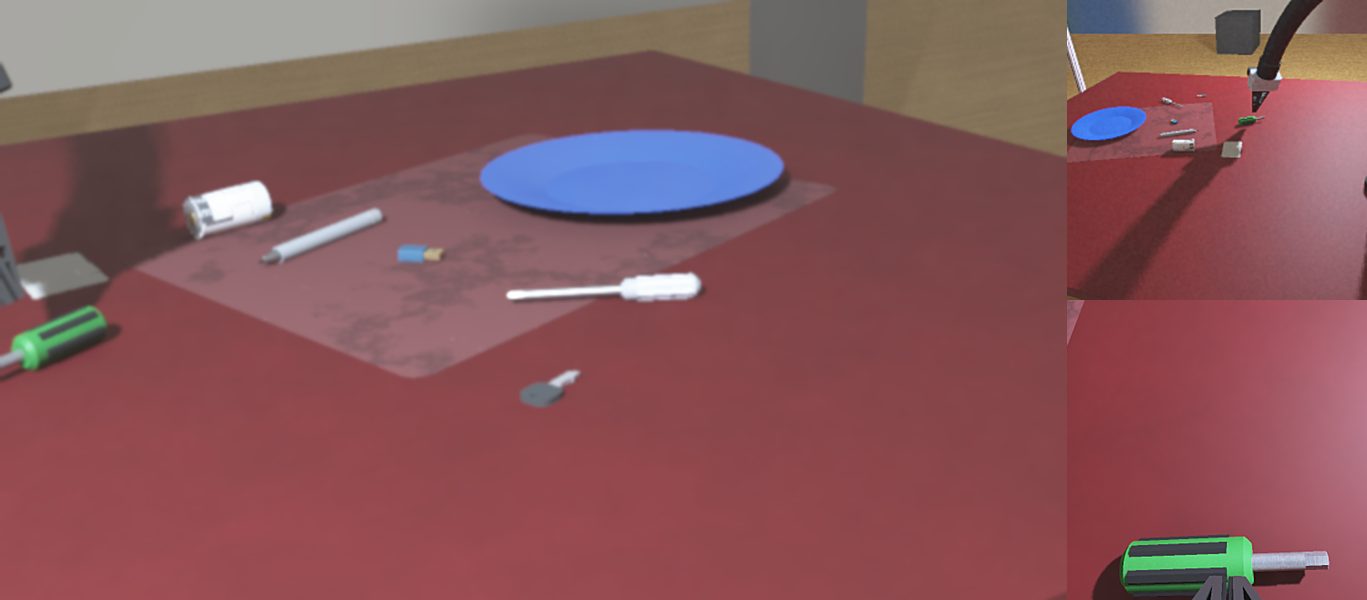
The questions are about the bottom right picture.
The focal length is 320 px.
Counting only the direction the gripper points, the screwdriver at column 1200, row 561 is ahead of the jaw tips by 0.02 metres.
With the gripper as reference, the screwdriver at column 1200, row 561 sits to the left.
